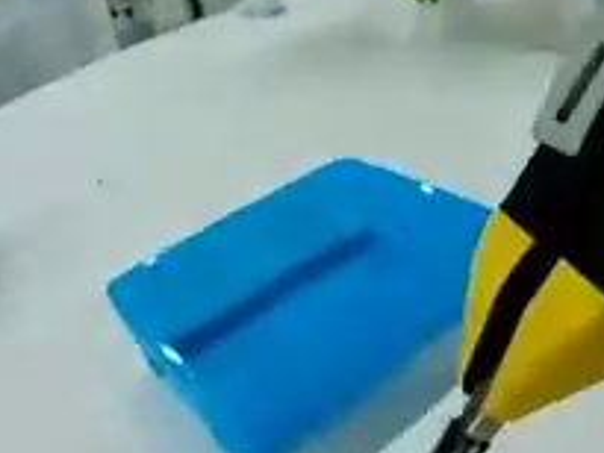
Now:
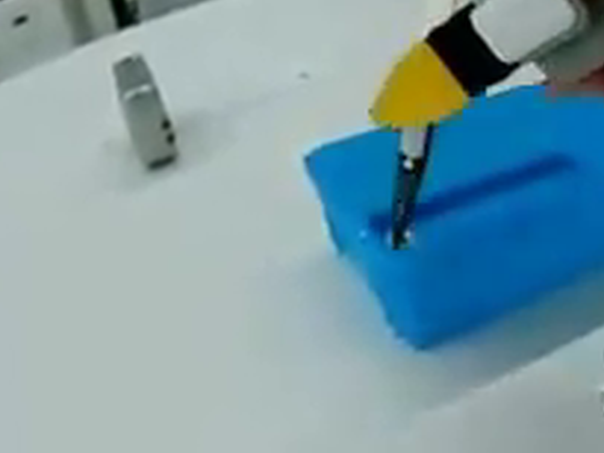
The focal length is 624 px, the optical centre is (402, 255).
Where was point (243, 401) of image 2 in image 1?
out of view
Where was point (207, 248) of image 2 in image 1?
[32, 391]
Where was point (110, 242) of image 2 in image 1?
out of view
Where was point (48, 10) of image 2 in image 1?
out of view
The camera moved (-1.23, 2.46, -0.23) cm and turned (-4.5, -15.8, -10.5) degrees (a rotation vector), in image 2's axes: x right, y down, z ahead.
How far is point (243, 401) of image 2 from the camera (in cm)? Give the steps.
Same point in image 1: out of view, so can't triangulate
Estimated depth: about 26.7 cm
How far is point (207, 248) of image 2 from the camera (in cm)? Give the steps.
Same point in image 1: (32, 391)
Lens distortion: too large to triangulate
Estimated depth: about 36.8 cm
